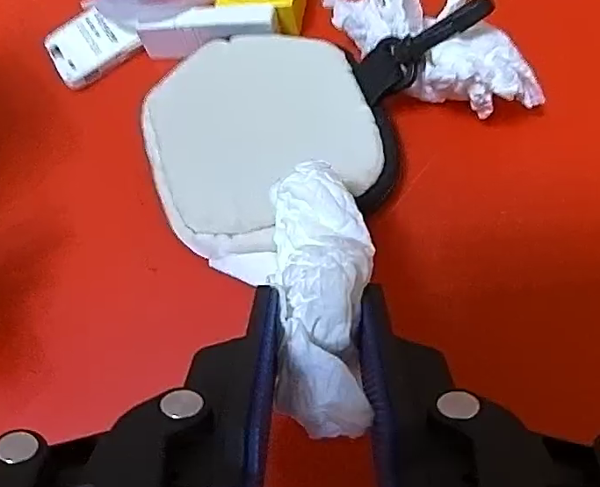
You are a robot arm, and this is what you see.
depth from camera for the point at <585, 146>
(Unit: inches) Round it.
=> 6in
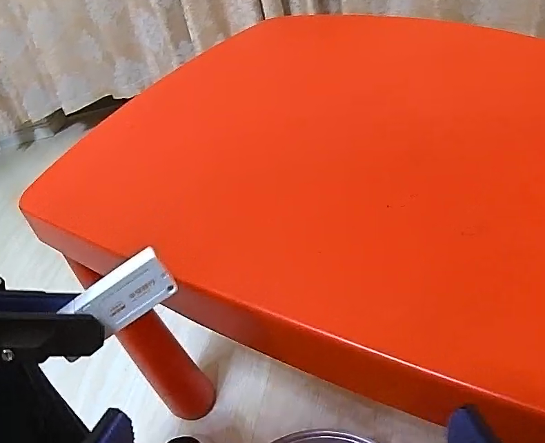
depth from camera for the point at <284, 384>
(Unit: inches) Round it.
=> 27in
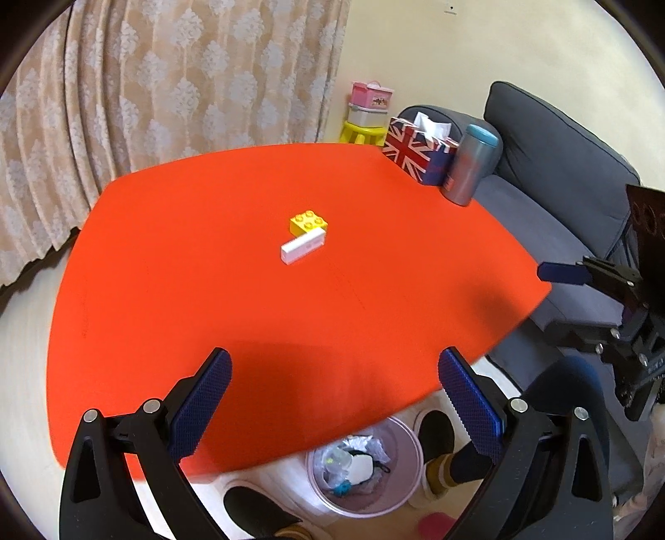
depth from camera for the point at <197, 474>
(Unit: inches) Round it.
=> 5in
